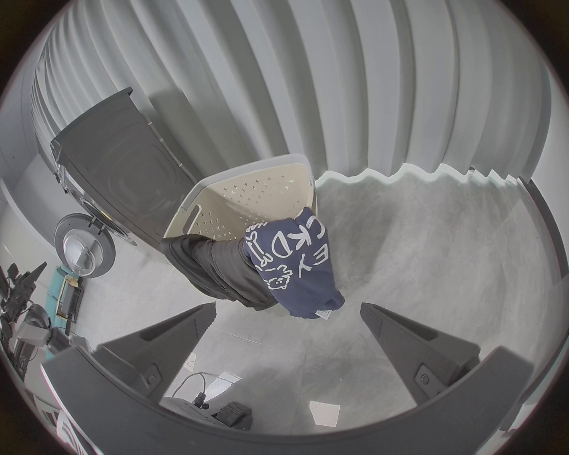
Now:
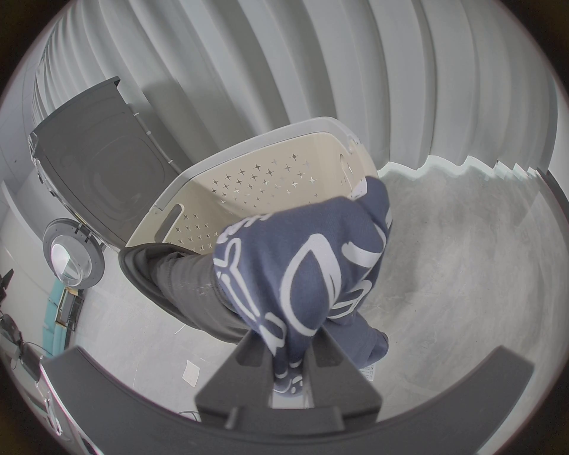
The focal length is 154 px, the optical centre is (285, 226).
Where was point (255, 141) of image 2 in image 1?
[255, 164]
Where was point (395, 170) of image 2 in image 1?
[371, 175]
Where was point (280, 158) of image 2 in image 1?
[273, 177]
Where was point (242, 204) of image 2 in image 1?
[244, 205]
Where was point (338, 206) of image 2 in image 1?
[288, 224]
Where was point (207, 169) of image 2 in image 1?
[219, 180]
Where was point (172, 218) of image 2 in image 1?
[193, 216]
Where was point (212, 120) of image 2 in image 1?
[216, 130]
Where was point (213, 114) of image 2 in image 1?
[217, 124]
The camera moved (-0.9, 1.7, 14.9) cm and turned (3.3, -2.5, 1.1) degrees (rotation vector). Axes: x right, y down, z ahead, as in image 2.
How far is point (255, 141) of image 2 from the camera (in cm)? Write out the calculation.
Match in image 1: (255, 164)
Lens distortion: too large to triangulate
Depth ≈ 27.1 cm
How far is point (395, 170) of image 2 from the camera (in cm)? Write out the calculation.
Match in image 1: (371, 175)
Lens distortion: too large to triangulate
Depth ≈ 58.8 cm
